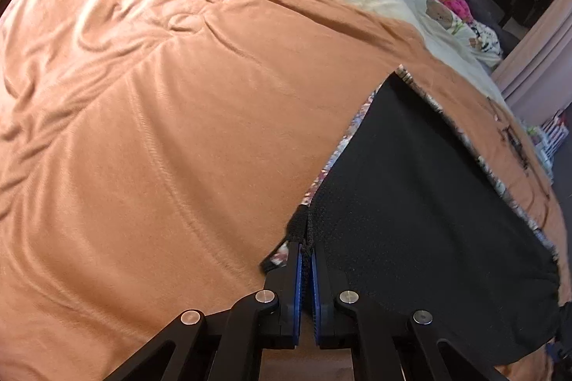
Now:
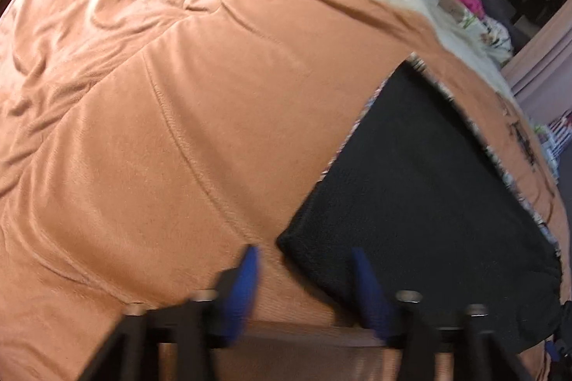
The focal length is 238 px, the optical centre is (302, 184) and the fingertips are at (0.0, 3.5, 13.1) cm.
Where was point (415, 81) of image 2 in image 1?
[403, 93]
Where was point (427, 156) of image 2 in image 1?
[414, 173]
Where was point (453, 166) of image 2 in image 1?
[442, 180]
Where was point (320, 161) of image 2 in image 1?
[302, 186]
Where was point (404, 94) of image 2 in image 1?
[392, 108]
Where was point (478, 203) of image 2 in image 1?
[468, 216]
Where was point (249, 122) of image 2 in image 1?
[230, 148]
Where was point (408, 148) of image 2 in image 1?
[394, 166]
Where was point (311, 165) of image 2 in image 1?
[293, 190]
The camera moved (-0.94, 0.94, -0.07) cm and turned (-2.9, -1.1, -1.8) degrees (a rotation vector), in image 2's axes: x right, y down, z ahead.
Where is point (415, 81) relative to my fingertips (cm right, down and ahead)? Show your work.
In image 1: (403, 93)
Lens distortion: too large to triangulate
Depth ≈ 26.5 cm
Right of the camera ≈ 14.8 cm
Down from the camera ≈ -13.5 cm
Offset = (right, down, depth) - fingertips = (14.8, -13.5, 26.5) - (0.0, 3.5, 13.1) = (14.8, -17.0, 13.4) cm
Is that point where the fingertips would close? no
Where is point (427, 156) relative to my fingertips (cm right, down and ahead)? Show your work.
In image 1: (414, 173)
Lens distortion: too large to triangulate
Depth ≈ 21.7 cm
Right of the camera ≈ 12.8 cm
Down from the camera ≈ -2.8 cm
Offset = (right, down, depth) - fingertips = (12.8, -2.8, 21.7) - (0.0, 3.5, 13.1) = (12.8, -6.3, 8.6) cm
Is that point where the fingertips would close? no
